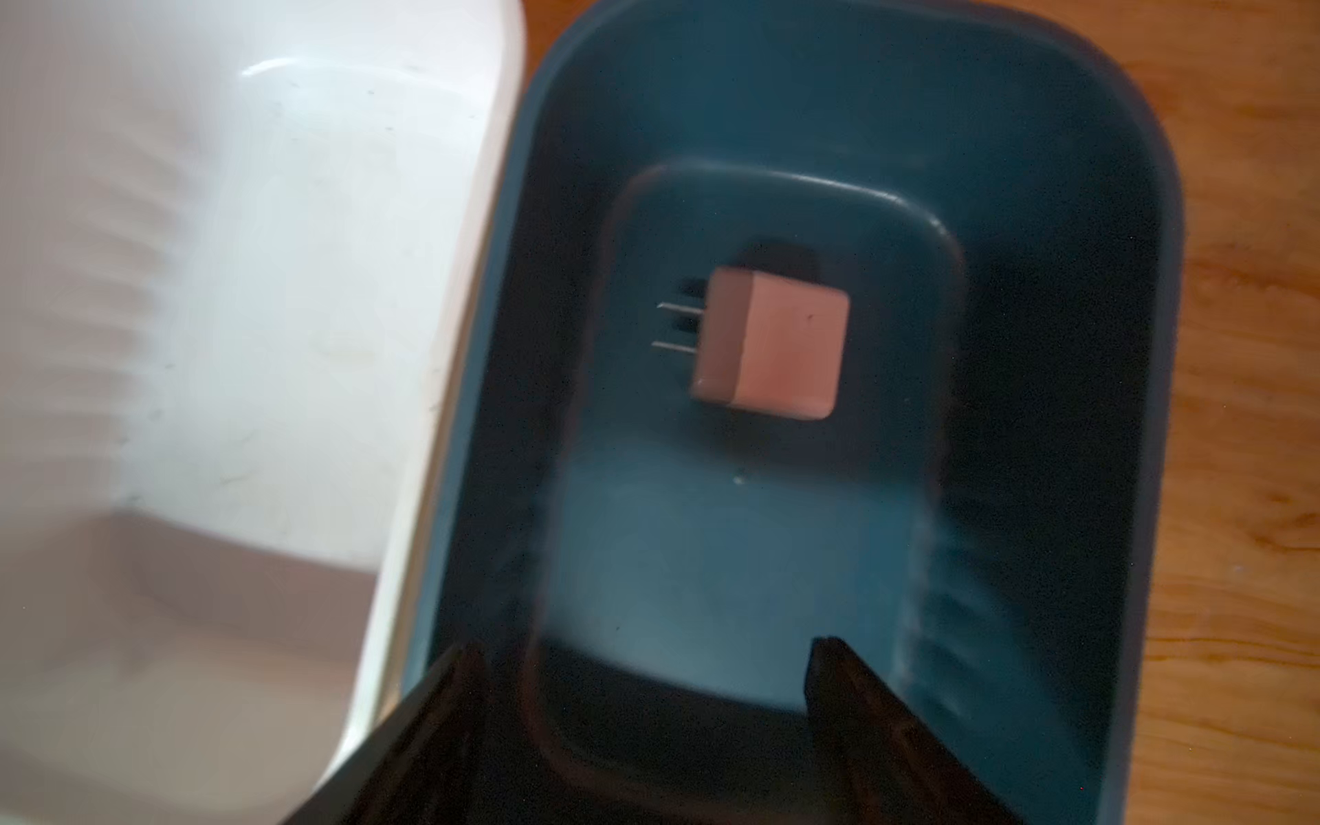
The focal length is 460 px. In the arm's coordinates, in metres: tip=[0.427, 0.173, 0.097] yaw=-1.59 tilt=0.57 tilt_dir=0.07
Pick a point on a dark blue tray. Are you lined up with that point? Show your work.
Dark blue tray: pixel (713, 572)
Spot straight below the gripper: (660, 572)
Error right in the image ≈ 0.020 m
Error up in the image ≈ 0.000 m
Image right, in the arm's axes = (cos(yaw), sin(yaw)) = (cos(-1.59), sin(-1.59)) = (-0.019, -1.000)
Image up, in the arm's axes = (-sin(yaw), cos(yaw)) = (1.000, -0.019)
Move = error right × image right + error up × image up = 0.020 × (-0.019, -1.000) + 0.000 × (1.000, -0.019) = (0.000, -0.020) m
New position = tip + move = (0.427, 0.173) + (0.000, -0.020) = (0.427, 0.153) m
Distance to move = √(0.000² + (-0.020)²) = 0.02000 m
Lined up (within 0.02 m)? 0.02000 ≥ 0.02, so no
